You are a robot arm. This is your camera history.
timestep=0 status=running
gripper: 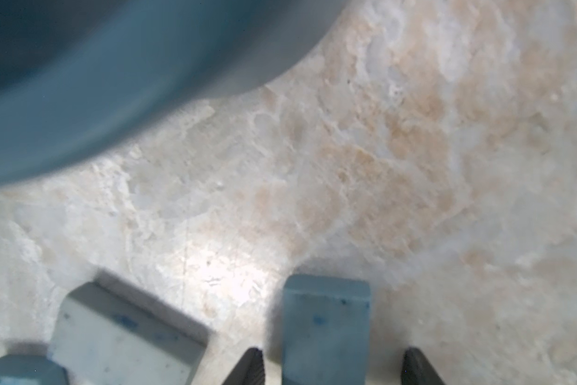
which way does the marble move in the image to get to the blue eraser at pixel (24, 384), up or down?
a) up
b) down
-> b)
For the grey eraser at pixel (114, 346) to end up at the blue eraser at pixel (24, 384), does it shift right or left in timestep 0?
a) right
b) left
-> b)
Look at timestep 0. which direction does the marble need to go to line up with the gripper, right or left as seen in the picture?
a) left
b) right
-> a)
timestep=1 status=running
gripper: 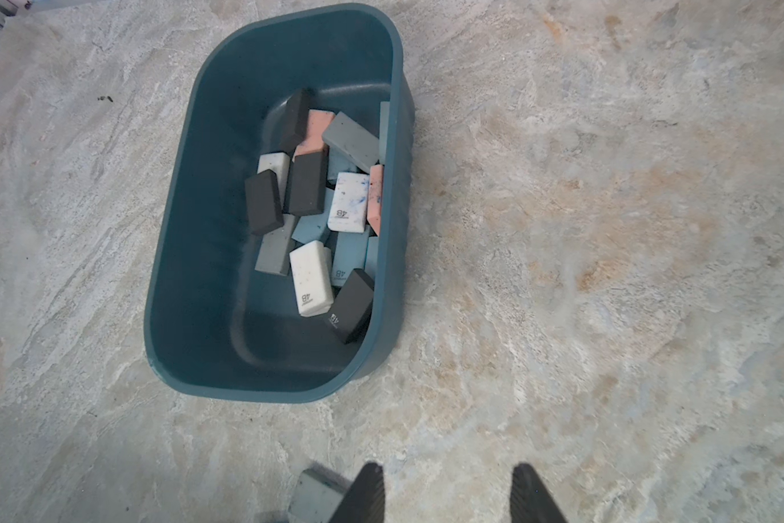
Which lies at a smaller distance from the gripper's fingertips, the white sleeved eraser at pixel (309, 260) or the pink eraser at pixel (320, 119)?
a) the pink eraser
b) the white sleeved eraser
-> b)
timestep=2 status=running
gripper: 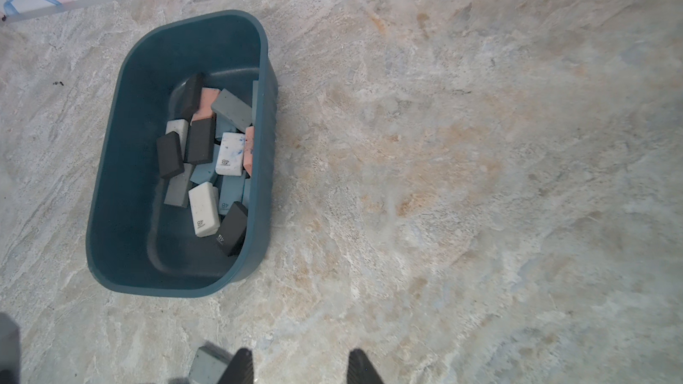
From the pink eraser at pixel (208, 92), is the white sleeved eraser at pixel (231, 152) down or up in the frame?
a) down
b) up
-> a)
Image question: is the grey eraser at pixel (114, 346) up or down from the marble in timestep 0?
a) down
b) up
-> a)
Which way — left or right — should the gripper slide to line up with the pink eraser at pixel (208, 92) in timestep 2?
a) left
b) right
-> a)
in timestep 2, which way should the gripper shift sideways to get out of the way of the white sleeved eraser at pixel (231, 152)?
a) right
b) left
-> a)
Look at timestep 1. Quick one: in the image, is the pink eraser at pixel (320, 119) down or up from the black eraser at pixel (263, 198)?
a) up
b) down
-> a)
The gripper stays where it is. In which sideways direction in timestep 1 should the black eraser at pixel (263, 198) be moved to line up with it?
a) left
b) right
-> b)
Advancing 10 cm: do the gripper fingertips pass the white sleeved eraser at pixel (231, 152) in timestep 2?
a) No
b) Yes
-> a)
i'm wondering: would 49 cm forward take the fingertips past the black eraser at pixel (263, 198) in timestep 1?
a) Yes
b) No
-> a)
